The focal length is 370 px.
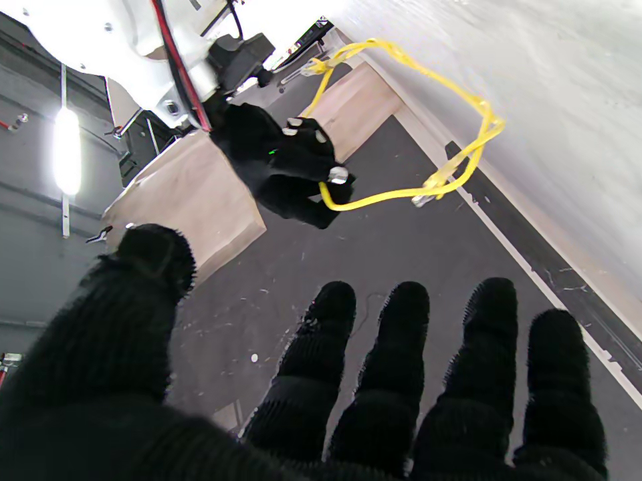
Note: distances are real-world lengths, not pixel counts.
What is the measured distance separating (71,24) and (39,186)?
3.06m

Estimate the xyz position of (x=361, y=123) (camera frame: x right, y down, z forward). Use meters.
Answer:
(0.100, -0.283, 0.878)

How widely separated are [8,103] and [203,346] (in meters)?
3.14

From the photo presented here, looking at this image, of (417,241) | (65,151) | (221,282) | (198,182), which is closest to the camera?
(417,241)

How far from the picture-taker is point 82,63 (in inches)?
11.27

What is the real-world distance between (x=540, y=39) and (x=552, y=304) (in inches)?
17.46

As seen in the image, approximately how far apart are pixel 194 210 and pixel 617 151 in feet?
3.56

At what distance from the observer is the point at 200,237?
1.10m

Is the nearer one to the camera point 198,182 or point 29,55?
point 198,182

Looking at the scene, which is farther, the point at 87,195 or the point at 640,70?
the point at 87,195

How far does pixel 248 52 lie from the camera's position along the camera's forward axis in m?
0.28

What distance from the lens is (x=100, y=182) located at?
10.314ft

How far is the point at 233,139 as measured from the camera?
12.67 inches

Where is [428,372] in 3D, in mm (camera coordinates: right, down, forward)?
(188, 230, 623)

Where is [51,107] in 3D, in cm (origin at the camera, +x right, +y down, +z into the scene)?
(-225.0, -110.8, 317.9)

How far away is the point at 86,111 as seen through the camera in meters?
3.49

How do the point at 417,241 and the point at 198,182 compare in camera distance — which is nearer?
the point at 417,241

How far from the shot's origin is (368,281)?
2.441 ft

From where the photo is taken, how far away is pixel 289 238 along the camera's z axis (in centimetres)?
90.0

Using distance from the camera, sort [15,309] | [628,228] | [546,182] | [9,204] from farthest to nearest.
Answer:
[9,204] → [15,309] → [546,182] → [628,228]

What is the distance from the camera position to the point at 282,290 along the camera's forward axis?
864 millimetres

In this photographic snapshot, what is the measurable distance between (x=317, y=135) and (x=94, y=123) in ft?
12.62

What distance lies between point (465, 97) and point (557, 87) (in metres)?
0.18
